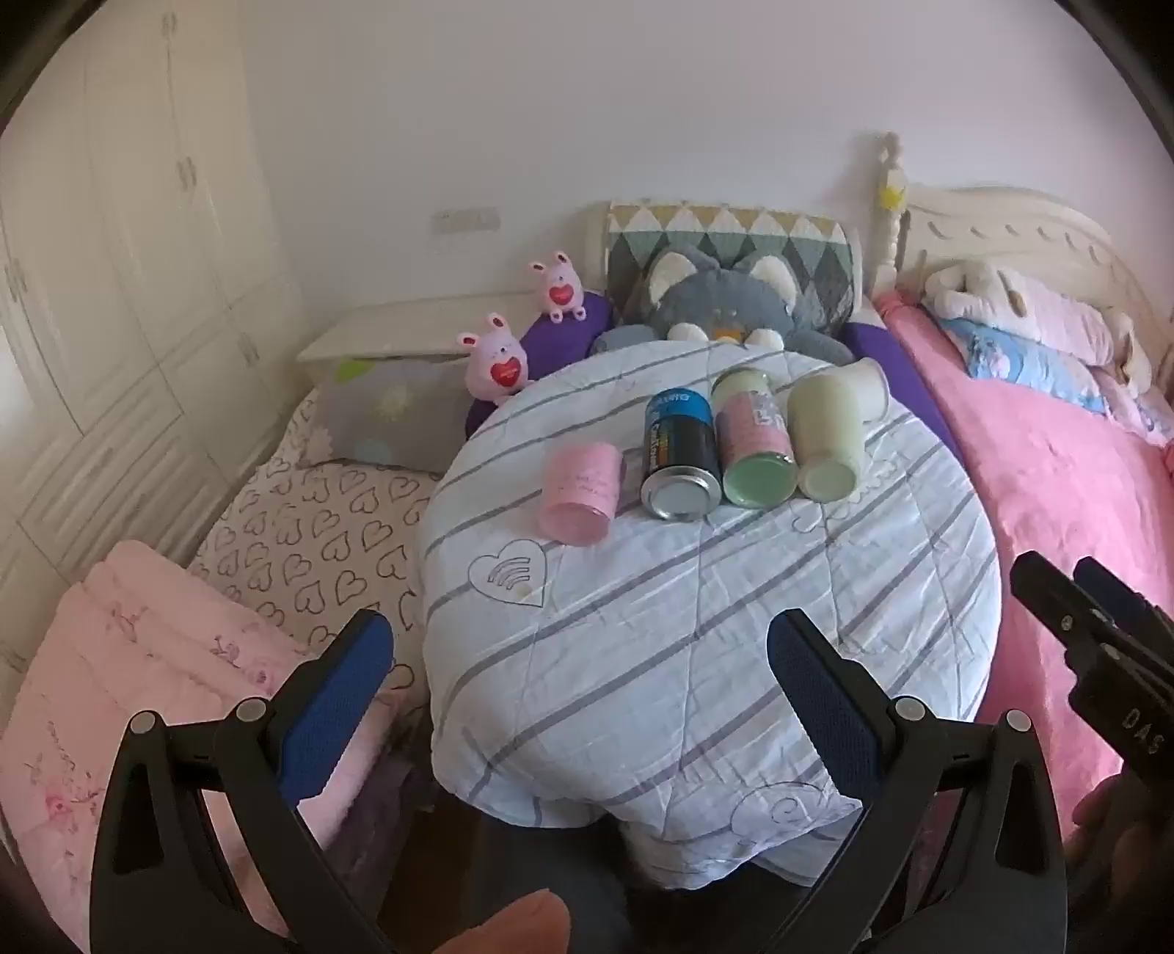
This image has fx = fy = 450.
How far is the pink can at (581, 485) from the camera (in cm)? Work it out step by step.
Real size ≈ 8.2 cm
Endpoints: (572, 544), (589, 442)
Size in the image = √((589 − 572)² + (544 − 442)²) = 103 px
Depth = focal length × real size / size in the image = 450 × 8.2 / 103 = 35.8 cm
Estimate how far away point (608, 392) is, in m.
0.516
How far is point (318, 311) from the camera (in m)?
1.710
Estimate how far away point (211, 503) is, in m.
1.385
